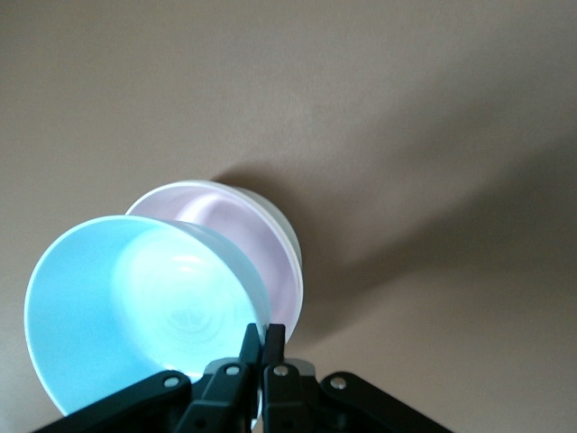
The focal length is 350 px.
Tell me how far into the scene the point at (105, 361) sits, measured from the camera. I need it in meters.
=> 0.176
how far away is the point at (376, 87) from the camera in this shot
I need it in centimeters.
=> 20.0
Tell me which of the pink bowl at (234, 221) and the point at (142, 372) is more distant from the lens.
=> pink bowl at (234, 221)
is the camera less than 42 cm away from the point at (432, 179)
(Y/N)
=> Y
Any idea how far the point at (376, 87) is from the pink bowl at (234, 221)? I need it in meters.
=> 0.119
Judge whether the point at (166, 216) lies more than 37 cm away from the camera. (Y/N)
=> N
